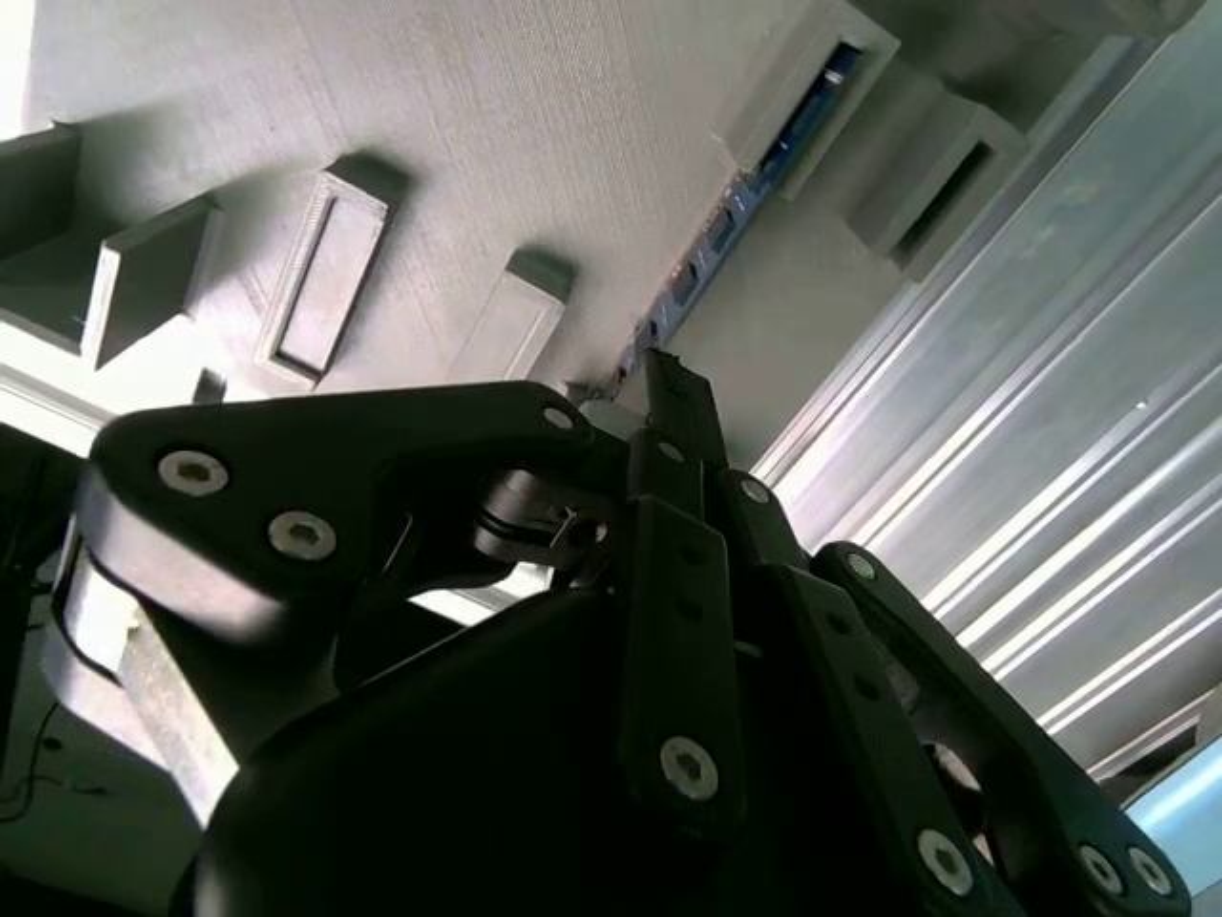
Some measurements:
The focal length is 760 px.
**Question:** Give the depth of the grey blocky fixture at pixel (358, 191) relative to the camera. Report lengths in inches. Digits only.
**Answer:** 6.8

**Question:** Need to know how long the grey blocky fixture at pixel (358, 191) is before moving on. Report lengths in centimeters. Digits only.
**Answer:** 6.0

